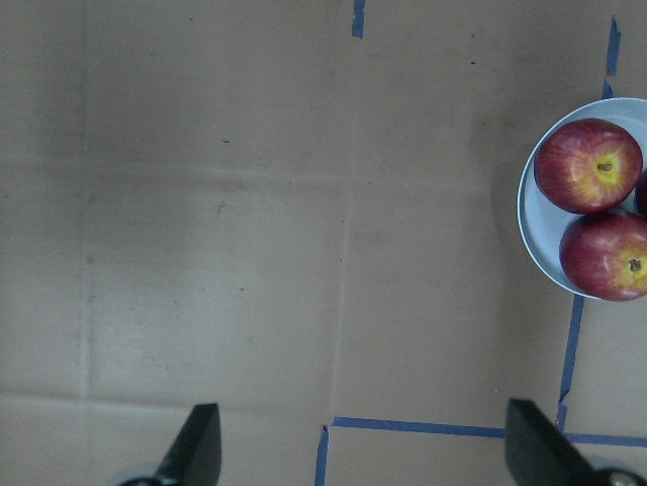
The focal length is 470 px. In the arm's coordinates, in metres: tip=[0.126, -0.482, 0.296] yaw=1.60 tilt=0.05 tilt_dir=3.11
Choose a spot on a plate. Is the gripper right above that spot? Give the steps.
Plate: at (544, 222)
Going straight down, the gripper lands at: (340, 286)
Gap right in the image ≈ 0.191 m
Gap up in the image ≈ 0.057 m
Image right, in the arm's axes = (cos(yaw), sin(yaw)) = (cos(1.60), sin(1.60)) = (-0.029, 1.000)
Image up, in the arm's axes = (-sin(yaw), cos(yaw)) = (-1.000, -0.029)
Move = gap right · image right + gap up · image up = 0.191 · (-0.029, 1.000) + 0.057 · (-1.000, -0.029) = (-0.063, 0.189) m
Target = tip + move = (0.126, -0.482) + (-0.063, 0.189) = (0.063, -0.293) m
Distance to move = √((-0.063)² + 0.189²) = 0.199 m
Lined up (within 0.02 m)? 0.199 ≥ 0.02, so no
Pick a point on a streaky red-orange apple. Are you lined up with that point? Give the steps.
Streaky red-orange apple: at (589, 162)
Going straight down, the gripper lands at: (340, 286)
Gap right in the image ≈ 0.197 m
Gap up in the image ≈ 0.105 m
Image right, in the arm's axes = (cos(yaw), sin(yaw)) = (cos(1.60), sin(1.60)) = (-0.029, 1.000)
Image up, in the arm's axes = (-sin(yaw), cos(yaw)) = (-1.000, -0.029)
Move = gap right · image right + gap up · image up = 0.197 · (-0.029, 1.000) + 0.105 · (-1.000, -0.029) = (-0.111, 0.194) m
Target = tip + move = (0.126, -0.482) + (-0.111, 0.194) = (0.015, -0.288) m
Distance to move = √((-0.111)² + 0.194²) = 0.224 m
Lined up (within 0.02 m)? 0.224 ≥ 0.02, so no
